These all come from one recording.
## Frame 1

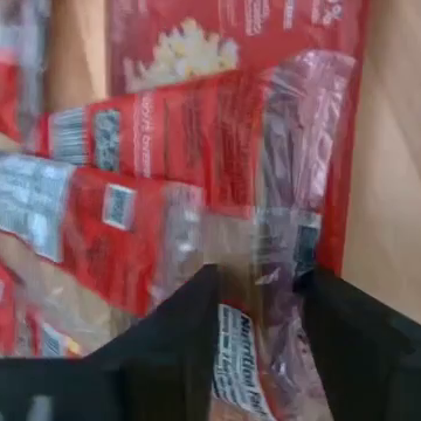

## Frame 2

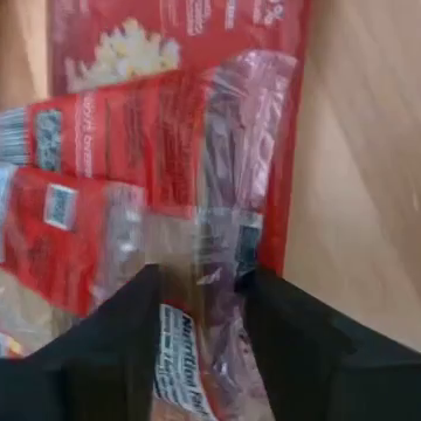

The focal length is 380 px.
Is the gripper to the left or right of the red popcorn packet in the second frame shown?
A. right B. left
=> A. right
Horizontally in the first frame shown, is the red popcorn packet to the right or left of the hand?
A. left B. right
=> A. left
